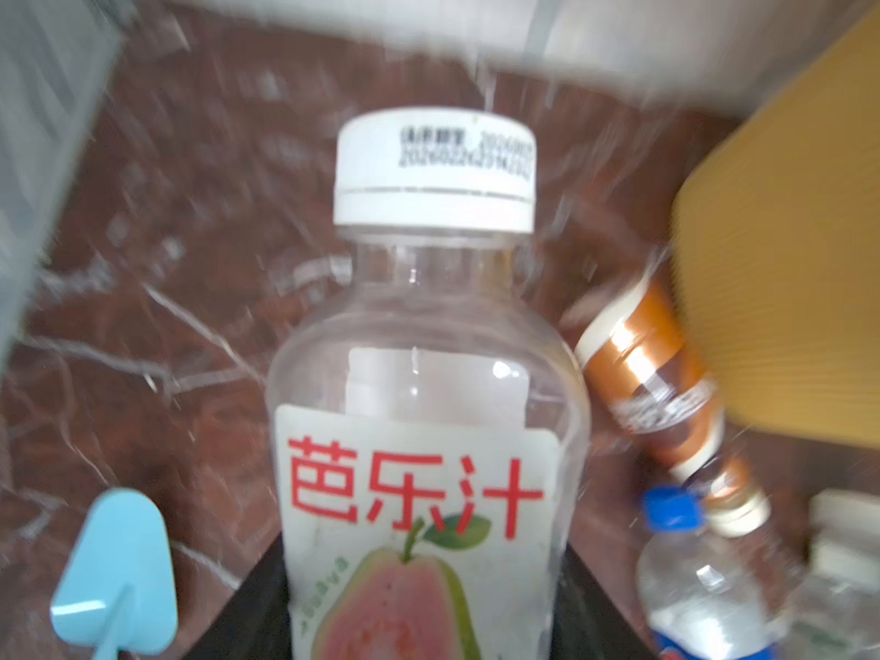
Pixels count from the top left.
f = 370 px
Prompt: Is a leftward sweep from the image centre the one that risks meeting the light blue trowel?
Response: yes

Prompt: From the camera's view, does putting your hand on the left side of the white cap seen at <434, 168> and pushing move the white cap seen at <434, 168> toward the light blue trowel?
Response: no

Prompt: Stretching a string straight from the camera to each, which of the white cap seen at <434, 168> or the light blue trowel needs less string?
Response: the white cap

Prompt: Would a student be correct in claiming the camera is closer to the light blue trowel than to the white cap seen at <434, 168>?
Response: no

